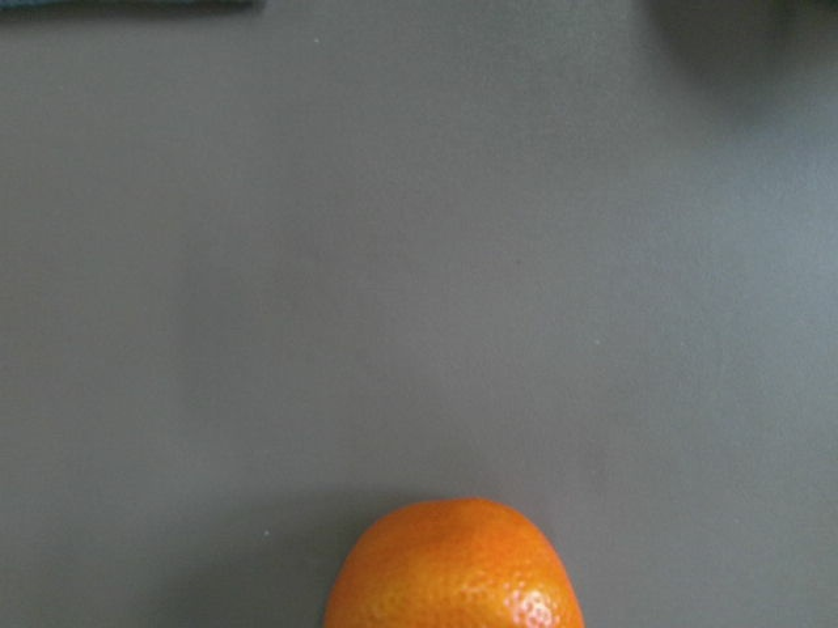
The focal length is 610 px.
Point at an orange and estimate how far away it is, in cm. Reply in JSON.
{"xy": [449, 563], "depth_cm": 14.8}
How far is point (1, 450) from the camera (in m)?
0.20
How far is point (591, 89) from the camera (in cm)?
19.3
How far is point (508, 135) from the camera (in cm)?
19.4
